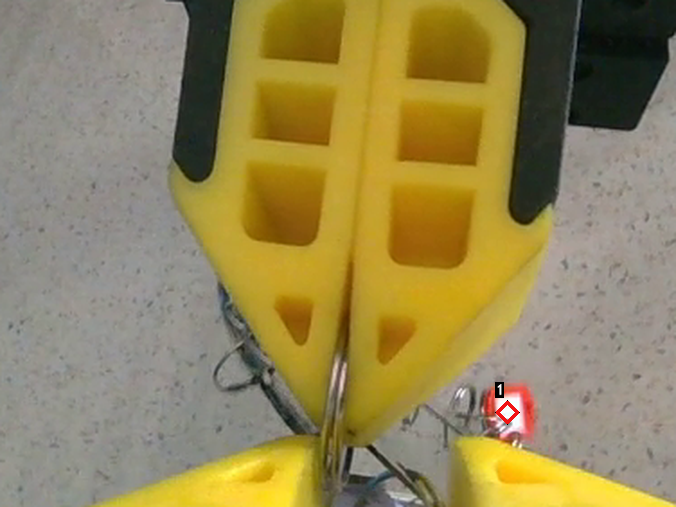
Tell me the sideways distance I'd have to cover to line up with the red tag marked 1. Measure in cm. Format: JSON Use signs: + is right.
{"right_cm": 5.5}
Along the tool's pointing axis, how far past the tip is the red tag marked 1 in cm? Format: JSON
{"answer_cm": 17.6}
